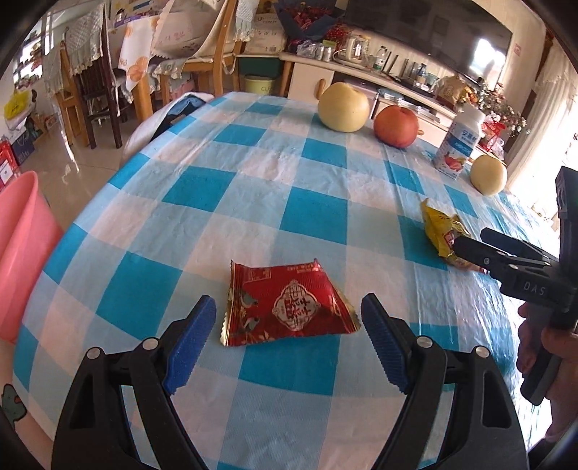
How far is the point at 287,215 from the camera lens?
0.604 feet

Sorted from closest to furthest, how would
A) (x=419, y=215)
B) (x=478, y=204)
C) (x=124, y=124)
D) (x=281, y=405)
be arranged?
(x=281, y=405) → (x=419, y=215) → (x=478, y=204) → (x=124, y=124)

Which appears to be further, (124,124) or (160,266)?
(124,124)

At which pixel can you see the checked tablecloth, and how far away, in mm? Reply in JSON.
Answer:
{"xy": [224, 203], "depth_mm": 182}

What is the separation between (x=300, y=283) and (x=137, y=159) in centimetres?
22.5

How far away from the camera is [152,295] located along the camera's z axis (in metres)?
0.124

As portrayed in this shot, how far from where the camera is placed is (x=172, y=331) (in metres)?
0.076

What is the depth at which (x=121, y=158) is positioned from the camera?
0.228 m

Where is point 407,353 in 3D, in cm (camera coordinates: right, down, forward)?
(4.2, 4.2, 6.5)

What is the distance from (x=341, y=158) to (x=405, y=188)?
89 mm

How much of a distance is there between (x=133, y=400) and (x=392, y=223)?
25.0 centimetres

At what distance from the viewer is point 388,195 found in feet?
0.744

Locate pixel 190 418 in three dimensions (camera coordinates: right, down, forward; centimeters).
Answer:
(-5.5, 9.9, 8.4)

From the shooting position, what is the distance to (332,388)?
108 mm

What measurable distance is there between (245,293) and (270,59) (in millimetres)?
1484

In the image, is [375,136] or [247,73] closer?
[375,136]

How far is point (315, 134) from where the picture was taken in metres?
0.288

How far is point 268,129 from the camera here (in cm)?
27.9
